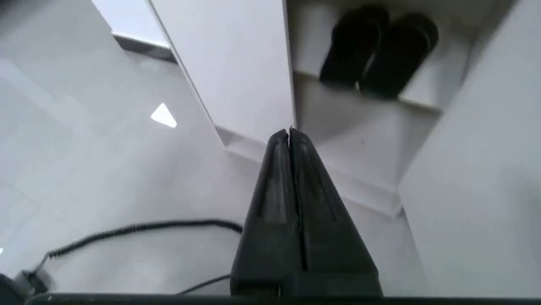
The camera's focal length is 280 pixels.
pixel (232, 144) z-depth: 836 millimeters
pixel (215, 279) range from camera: 669 millimeters
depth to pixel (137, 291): 671 millimeters
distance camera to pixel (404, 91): 435 millimeters
